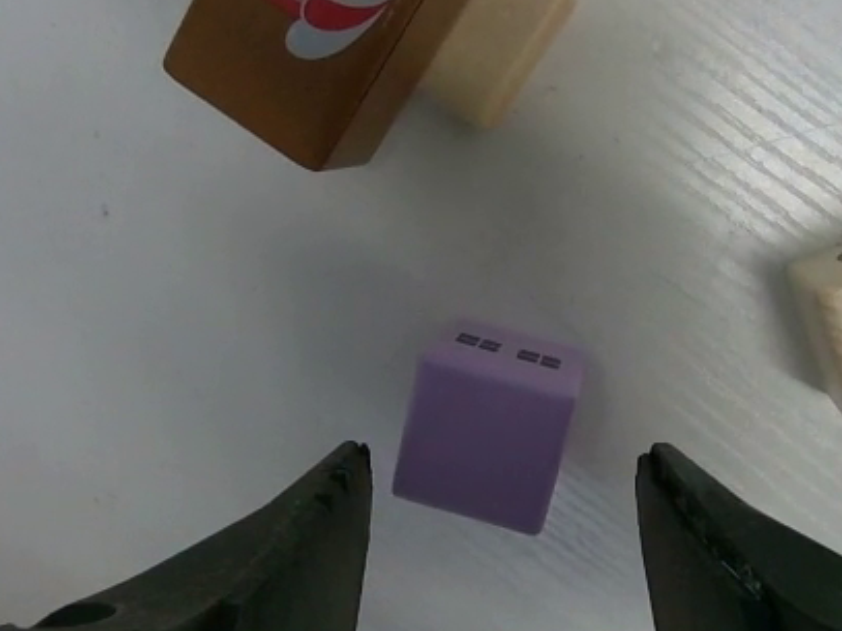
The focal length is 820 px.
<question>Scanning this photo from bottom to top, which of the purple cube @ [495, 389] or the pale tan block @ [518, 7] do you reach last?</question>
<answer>The pale tan block.</answer>
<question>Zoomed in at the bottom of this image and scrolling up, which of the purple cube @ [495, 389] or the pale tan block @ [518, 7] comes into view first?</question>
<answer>The purple cube.</answer>
